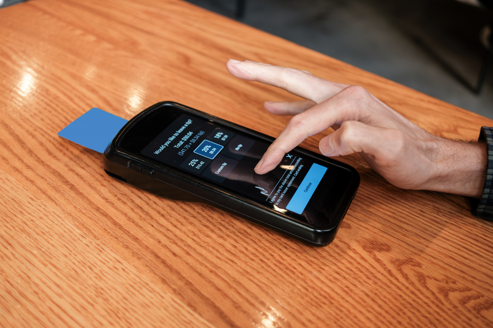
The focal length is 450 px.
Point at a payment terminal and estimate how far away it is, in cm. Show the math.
Position in the image: (229, 172)
Edges: (115, 137), (347, 208)
Size in pixels = √((347 − 115)² + (208 − 137)²) = 243 px
Physical size ≈ 15.7 cm
Distance from the camera = focal length × physical size ÷ size in pixels = 450 × 15.7 ÷ 243 = 29.1 cm
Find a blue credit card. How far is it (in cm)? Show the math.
Position in the image: (94, 129)
Edges: (58, 135), (127, 121)
Size in pixels = √((127 − 58)² + (135 − 121)²) = 70 px
Physical size ≈ 5.0 cm
Distance from the camera = focal length × physical size ÷ size in pixels = 450 × 5.0 ÷ 70 = 32.1 cm
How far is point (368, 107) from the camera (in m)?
0.31
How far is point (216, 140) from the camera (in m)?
0.31
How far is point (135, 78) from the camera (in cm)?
38.2
